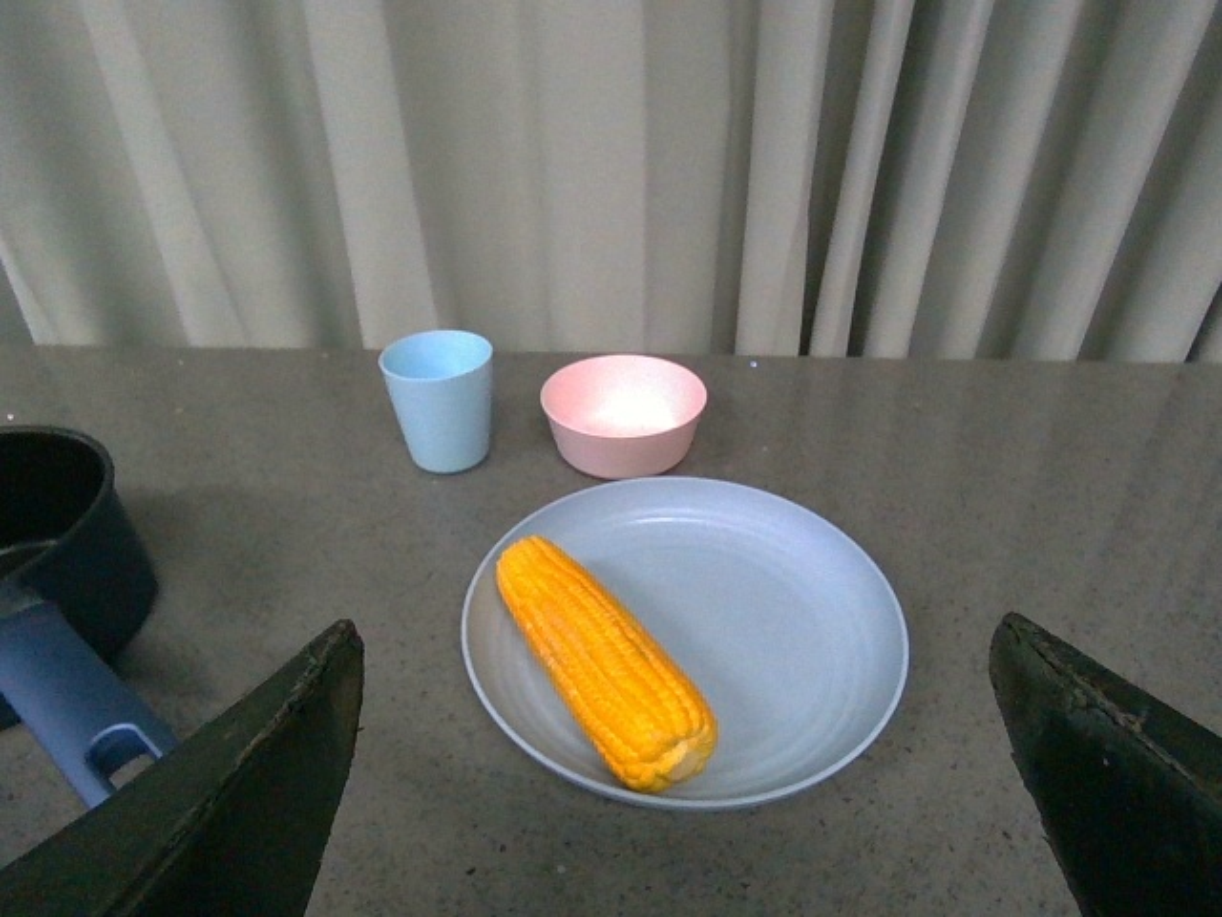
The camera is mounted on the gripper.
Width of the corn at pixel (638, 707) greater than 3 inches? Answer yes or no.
No.
